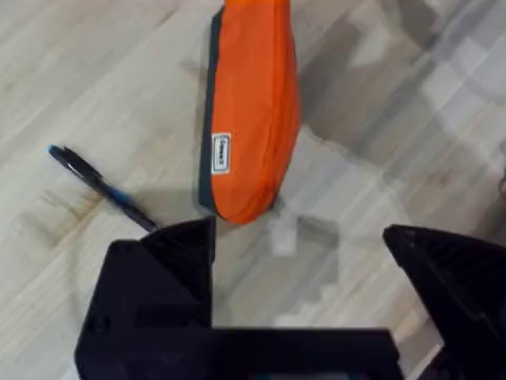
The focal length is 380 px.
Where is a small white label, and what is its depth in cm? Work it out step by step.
Location: (221, 151)
Endpoints: (220, 133), (220, 173)
Apparent size = 173 − 133 = 40 px
Physical size ≈ 3.6 cm
Distance = focal length × physical size ÷ apparent size = 380 × 3.6 ÷ 40 = 34.2 cm
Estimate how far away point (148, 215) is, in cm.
38.2
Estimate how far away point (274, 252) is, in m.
0.39
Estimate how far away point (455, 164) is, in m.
0.41
